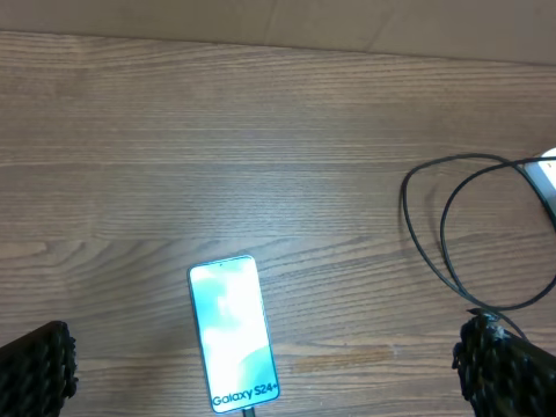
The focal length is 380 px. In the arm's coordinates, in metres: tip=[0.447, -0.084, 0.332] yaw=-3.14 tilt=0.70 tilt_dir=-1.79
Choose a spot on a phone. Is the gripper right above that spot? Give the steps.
Phone: at (225, 282)
Going straight down, the gripper lands at: (197, 304)
Error right in the picture ≈ 0.029 m
Error up in the picture ≈ 0.025 m
Picture right, in the arm's axes = (cos(yaw), sin(yaw)) = (cos(-3.14), sin(-3.14)) = (-1.000, -0.002)
Picture up, in the arm's axes = (-sin(yaw), cos(yaw)) = (0.002, -1.000)
Move = error right × picture right + error up × picture up = 0.029 × (-1.000, -0.002) + 0.025 × (0.002, -1.000) = (-0.029, -0.025) m
Target = tip + move = (0.447, -0.084) + (-0.029, -0.025) = (0.418, -0.109) m
Length of the move = √((-0.029)² + (-0.025)²) = 0.038 m
Lined up (within 0.02 m)? 0.038 ≥ 0.02, so no
